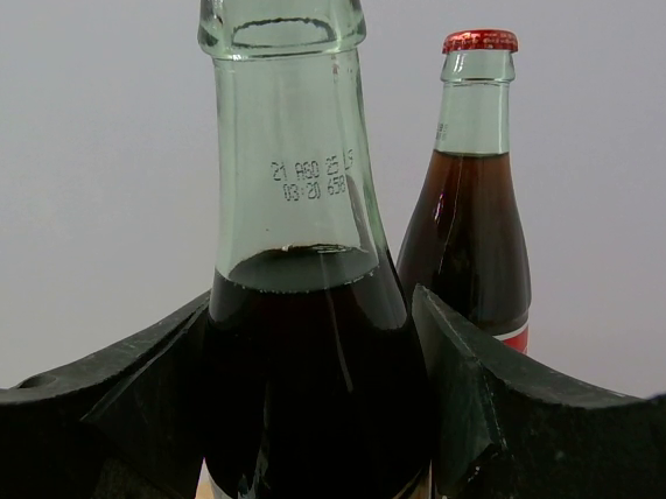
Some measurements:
camera to point column 443, row 396 longer than camera to point column 558, row 328? Answer yes or no.
no
What's the camera depth reading for point column 215, row 27? Round it. Say it as you would aloud.
four inches
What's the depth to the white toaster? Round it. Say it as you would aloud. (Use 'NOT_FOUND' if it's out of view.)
NOT_FOUND
